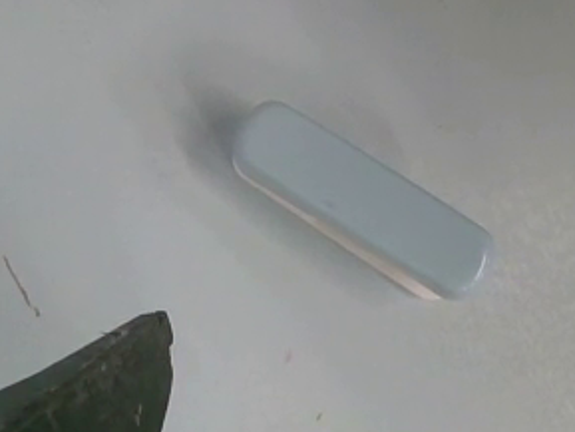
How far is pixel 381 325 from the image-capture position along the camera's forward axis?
32.0 centimetres

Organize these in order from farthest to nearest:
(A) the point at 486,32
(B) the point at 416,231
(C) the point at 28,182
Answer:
(A) the point at 486,32
(C) the point at 28,182
(B) the point at 416,231

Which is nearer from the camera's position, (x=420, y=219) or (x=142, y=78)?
(x=420, y=219)

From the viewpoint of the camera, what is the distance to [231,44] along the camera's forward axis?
0.32m

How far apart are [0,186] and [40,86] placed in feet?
0.13

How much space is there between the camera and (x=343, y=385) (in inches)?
12.47

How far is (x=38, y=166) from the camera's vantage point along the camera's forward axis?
308 millimetres

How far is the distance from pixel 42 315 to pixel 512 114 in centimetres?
20.8

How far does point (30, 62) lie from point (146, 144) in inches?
2.03

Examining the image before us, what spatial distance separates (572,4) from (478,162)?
8.7 centimetres

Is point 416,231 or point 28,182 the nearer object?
point 416,231

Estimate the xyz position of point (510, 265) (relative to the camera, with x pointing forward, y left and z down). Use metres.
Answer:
(0.328, -0.097, 0.022)

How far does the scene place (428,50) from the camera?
0.33 metres

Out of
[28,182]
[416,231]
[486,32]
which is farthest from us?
[486,32]

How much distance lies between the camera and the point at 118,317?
30.8cm

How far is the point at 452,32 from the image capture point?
13.03 inches

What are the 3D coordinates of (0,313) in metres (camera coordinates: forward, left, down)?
(0.303, 0.104, 0.036)

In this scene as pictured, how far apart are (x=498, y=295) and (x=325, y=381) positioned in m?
0.08

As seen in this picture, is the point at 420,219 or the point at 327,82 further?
the point at 327,82

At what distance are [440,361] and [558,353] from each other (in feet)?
0.18

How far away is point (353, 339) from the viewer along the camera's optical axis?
1.044ft

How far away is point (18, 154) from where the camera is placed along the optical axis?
307 millimetres

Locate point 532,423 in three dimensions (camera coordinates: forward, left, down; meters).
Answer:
(0.326, -0.106, 0.090)
